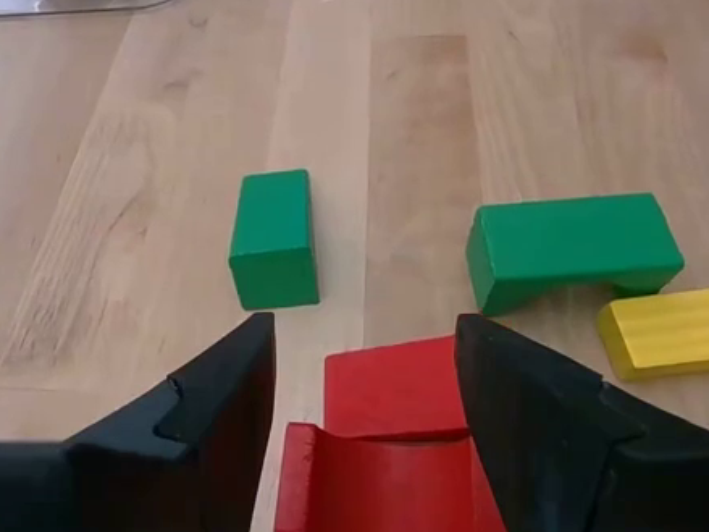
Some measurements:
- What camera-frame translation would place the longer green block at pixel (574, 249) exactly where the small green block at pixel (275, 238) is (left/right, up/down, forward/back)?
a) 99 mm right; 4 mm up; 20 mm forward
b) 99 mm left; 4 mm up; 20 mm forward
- b) 99 mm left; 4 mm up; 20 mm forward
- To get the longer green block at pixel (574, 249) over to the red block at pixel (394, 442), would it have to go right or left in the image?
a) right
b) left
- b) left
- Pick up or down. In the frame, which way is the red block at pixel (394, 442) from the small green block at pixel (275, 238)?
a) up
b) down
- b) down
